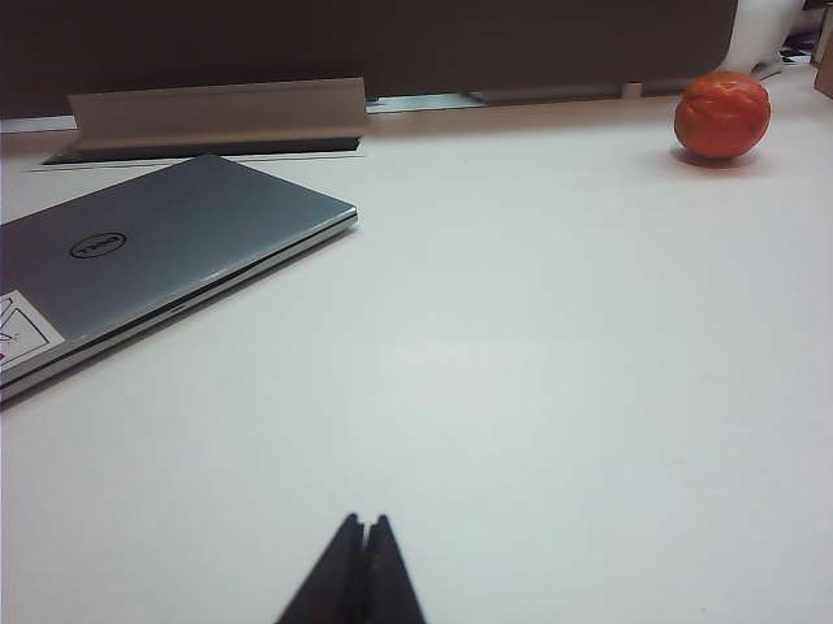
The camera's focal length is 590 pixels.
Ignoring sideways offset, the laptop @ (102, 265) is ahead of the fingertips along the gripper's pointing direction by 30.7 centimeters.
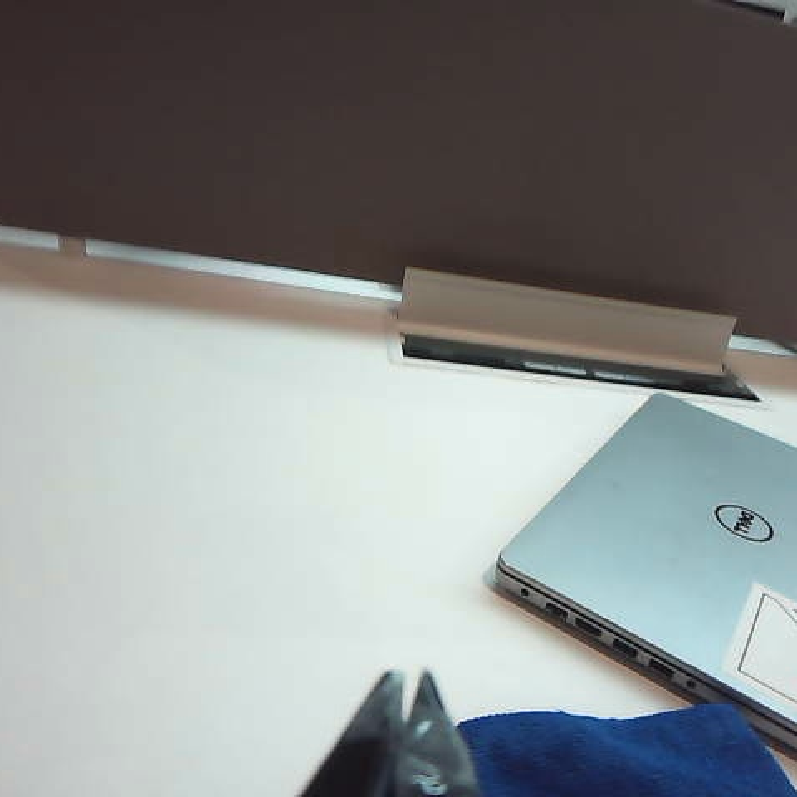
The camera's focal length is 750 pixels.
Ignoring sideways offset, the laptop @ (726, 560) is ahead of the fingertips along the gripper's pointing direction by 30.8 centimeters.
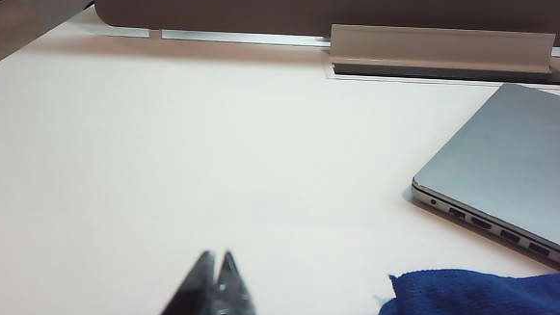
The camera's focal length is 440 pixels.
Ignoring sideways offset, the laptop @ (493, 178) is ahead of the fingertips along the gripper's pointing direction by 25.1 centimeters.
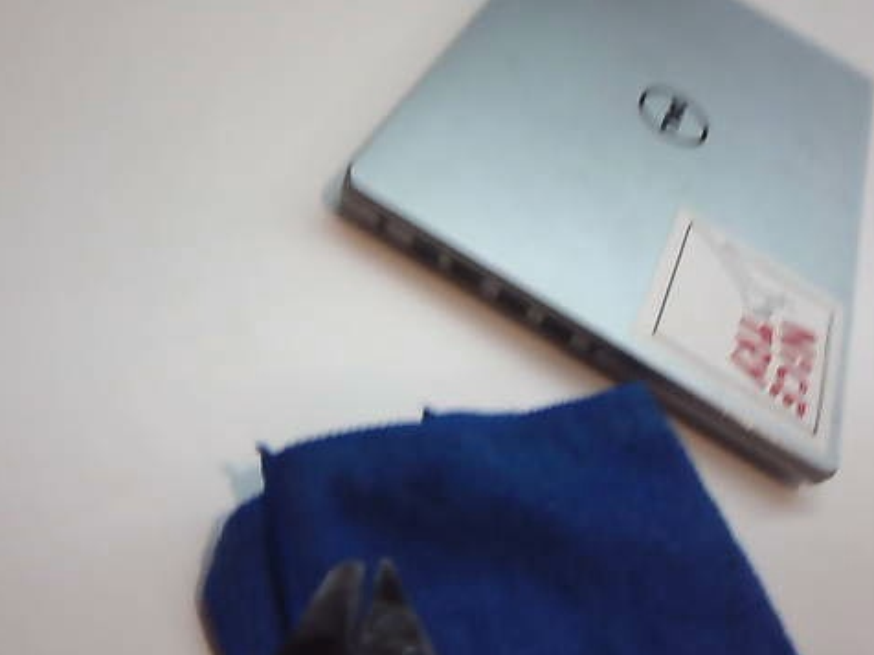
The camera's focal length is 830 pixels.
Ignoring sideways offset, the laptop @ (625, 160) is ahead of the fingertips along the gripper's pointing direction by 31.0 centimeters.
